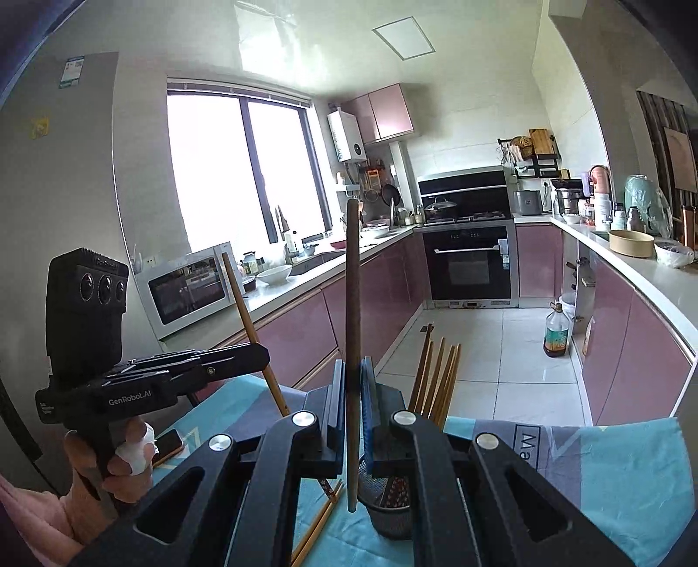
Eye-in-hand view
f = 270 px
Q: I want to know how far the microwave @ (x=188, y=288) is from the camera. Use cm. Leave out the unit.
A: 83.2
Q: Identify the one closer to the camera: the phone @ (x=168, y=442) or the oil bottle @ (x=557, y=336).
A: phone
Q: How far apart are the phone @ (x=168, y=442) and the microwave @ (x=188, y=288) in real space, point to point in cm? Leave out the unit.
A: 59.3
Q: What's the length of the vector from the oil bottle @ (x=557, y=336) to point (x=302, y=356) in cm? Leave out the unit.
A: 146.3
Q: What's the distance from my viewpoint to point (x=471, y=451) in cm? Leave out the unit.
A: 6.3
